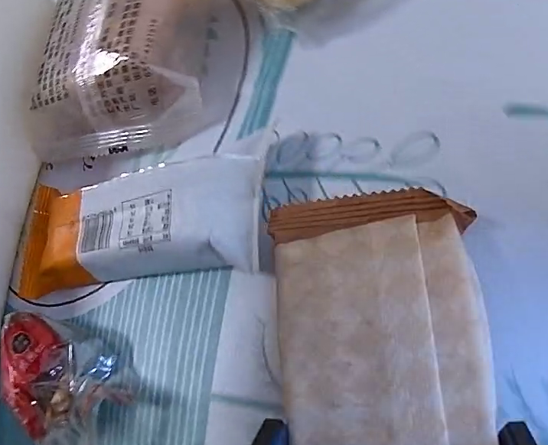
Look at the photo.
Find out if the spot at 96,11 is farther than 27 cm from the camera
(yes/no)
no

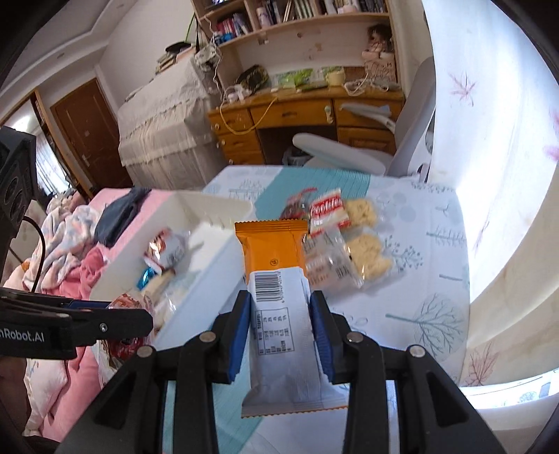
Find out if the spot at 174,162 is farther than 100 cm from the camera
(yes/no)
yes

